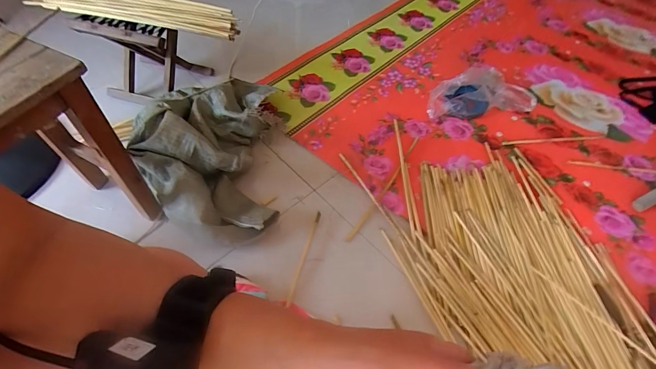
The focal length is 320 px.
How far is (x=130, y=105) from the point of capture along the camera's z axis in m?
1.07

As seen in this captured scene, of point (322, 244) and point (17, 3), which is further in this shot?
point (17, 3)

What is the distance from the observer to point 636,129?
1131 millimetres

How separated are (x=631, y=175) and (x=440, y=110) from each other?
2.010 feet

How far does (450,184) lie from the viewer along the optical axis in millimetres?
930

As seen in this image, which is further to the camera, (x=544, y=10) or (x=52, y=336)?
(x=544, y=10)

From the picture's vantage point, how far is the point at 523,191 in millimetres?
923

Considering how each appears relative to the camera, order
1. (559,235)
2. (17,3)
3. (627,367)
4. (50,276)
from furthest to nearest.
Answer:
(17,3) → (559,235) → (627,367) → (50,276)

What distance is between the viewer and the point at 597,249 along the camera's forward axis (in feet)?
2.69

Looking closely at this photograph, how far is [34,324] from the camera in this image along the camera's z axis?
0.22 metres

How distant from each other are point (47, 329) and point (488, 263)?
2.702ft

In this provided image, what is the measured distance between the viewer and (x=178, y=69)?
3.884ft

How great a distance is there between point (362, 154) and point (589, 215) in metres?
0.67

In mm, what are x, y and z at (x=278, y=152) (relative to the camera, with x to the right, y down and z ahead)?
(-155, -102, 1012)

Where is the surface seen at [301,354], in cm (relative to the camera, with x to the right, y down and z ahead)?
(-1.5, 9.8, 18.6)

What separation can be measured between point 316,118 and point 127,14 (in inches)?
23.88

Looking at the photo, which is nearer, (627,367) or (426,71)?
(627,367)

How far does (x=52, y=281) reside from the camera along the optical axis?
0.21 m

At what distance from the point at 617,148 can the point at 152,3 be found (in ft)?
4.92

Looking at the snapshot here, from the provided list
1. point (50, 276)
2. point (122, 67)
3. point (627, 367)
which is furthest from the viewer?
point (122, 67)

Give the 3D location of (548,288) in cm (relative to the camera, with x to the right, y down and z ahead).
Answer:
(50.7, 23.9, 74.1)

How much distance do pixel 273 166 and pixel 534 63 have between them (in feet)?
3.76

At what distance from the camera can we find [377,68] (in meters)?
1.24
